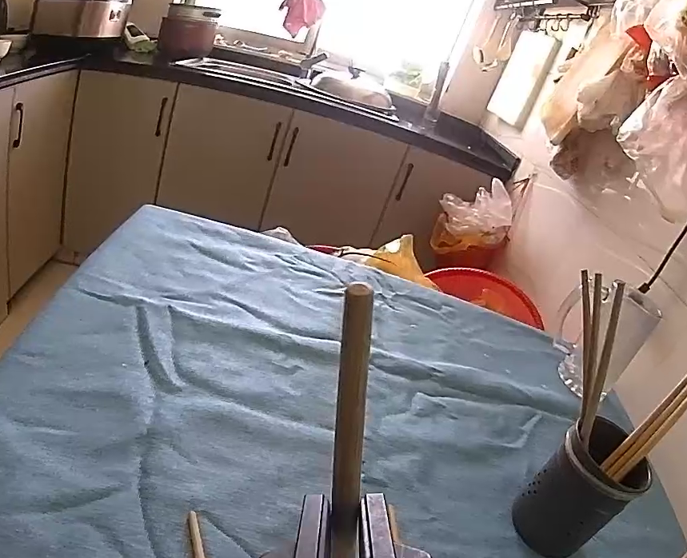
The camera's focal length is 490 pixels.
Does the camera see point (x=435, y=284) at a greater distance than point (x=252, y=70)? Reply YES or NO. Answer: NO.
Tell me the distance from the viewpoint to point (x=415, y=265). [meters] Answer: The depth is 0.99 m.
Depth reading at point (x=632, y=158) in meters? Answer: Looks like 0.72 m.
